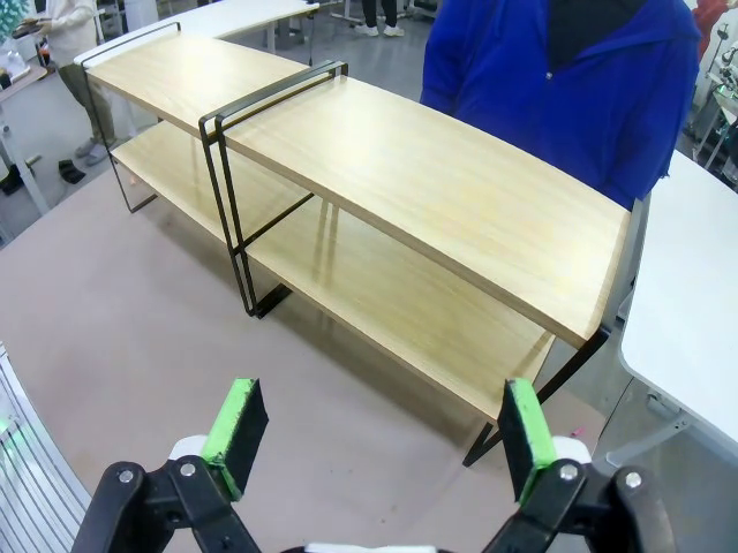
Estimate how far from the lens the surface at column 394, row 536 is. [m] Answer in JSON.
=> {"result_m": 0.474}
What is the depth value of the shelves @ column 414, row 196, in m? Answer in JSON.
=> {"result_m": 0.357}
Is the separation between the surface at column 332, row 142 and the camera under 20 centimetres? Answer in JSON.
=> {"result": false}
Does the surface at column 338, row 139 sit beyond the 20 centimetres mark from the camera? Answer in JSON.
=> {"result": true}
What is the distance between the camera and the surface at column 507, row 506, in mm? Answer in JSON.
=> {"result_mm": 502}
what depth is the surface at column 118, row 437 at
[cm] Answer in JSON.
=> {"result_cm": 51.2}
